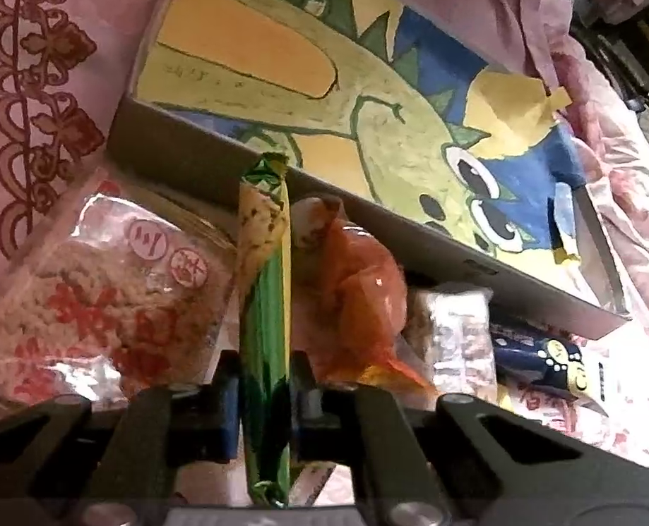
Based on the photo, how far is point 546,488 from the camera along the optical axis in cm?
6.7

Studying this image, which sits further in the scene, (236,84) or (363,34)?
(363,34)

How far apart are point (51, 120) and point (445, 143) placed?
266 mm

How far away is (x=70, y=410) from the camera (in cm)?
8.4

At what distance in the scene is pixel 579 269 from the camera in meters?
0.382

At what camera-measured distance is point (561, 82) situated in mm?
591

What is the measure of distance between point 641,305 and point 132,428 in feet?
1.802

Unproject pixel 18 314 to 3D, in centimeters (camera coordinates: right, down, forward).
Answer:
(-9.2, 1.7, 13.9)

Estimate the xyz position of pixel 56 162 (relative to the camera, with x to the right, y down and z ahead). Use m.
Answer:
(-0.105, -0.039, 0.183)

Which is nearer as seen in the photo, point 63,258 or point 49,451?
point 49,451

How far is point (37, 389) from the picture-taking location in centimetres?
13.4

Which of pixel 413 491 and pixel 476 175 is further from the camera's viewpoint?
pixel 476 175

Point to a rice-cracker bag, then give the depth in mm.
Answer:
[98, 306], 158 mm

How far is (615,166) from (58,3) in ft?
1.983

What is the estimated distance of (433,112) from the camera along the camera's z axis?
379mm

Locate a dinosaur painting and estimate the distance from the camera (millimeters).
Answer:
(331, 80), 318 millimeters

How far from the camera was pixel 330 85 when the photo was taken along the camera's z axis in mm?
313

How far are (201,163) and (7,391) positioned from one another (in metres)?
0.112

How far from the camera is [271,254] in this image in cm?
13.0
